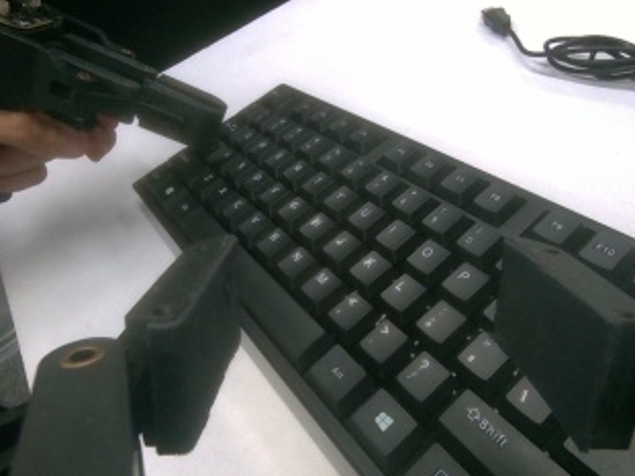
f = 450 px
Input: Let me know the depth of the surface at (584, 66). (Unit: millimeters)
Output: It's 257 mm away.
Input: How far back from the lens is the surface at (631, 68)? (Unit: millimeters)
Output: It's roughly 239 mm from the lens.
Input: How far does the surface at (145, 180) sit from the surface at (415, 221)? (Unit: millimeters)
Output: Somewhere around 180 mm.
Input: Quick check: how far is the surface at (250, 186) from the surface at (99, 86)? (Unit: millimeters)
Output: It comes to 86 mm.
